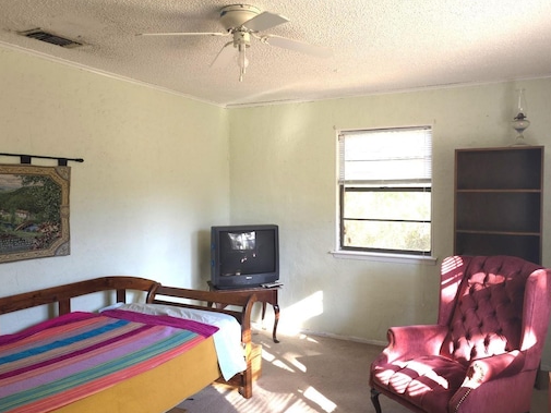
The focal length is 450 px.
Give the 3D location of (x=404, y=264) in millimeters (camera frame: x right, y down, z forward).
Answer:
(1201, 539, 4232)

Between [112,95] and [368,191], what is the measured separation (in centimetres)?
249

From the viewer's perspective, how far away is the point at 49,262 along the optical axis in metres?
3.22

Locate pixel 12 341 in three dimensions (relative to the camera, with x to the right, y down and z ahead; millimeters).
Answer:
(-1602, 824, 2738)

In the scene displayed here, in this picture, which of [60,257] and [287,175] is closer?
[60,257]

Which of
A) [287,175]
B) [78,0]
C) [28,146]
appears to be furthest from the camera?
[287,175]

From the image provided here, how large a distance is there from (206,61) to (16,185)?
156 centimetres

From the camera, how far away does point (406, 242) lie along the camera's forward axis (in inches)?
169

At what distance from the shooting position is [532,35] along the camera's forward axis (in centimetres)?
276

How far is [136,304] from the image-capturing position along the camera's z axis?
358 centimetres

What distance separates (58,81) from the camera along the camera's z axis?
326 cm

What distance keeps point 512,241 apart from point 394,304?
1.18 metres

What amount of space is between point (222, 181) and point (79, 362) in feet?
9.42

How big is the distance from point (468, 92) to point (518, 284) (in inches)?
72.5

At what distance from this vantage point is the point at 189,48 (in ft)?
9.75

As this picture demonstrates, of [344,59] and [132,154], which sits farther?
[132,154]

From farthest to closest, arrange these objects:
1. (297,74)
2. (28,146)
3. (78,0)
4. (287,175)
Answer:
1. (287,175)
2. (297,74)
3. (28,146)
4. (78,0)

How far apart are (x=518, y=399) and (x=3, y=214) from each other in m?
3.33

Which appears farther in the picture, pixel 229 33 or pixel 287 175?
pixel 287 175

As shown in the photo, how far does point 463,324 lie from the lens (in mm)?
3025

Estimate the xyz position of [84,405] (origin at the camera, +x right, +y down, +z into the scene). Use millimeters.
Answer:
(-887, 927, 2094)

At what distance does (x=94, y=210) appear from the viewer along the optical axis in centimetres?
355

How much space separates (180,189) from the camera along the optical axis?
445 centimetres
